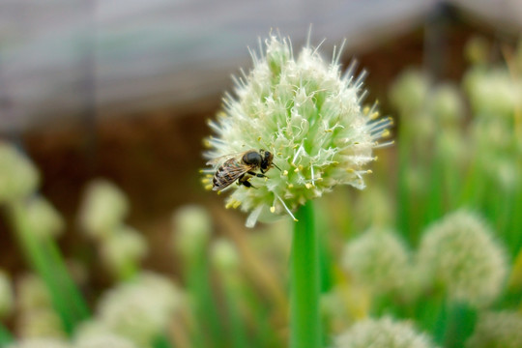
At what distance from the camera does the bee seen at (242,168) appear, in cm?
It's roughly 15.3cm from the lens.

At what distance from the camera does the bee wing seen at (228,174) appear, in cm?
It's roughly 15.8cm from the lens.

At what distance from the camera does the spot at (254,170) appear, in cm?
It's roughly 15.3cm from the lens.

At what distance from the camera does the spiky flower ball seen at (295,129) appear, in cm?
It's roughly 14.4cm from the lens.

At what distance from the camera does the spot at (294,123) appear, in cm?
It's roughly 14.3cm from the lens.

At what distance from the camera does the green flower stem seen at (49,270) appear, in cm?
It's roughly 27.8cm from the lens.

